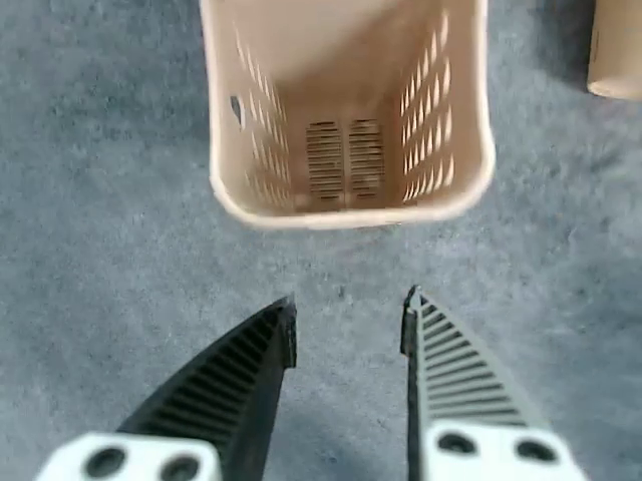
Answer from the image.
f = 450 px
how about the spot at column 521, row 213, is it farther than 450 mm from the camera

No.

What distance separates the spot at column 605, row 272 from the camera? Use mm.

About 267 mm.

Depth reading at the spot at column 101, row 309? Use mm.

About 277 mm.

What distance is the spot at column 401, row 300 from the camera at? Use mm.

About 269 mm.

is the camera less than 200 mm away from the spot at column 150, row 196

No.

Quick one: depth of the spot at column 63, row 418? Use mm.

About 278 mm.

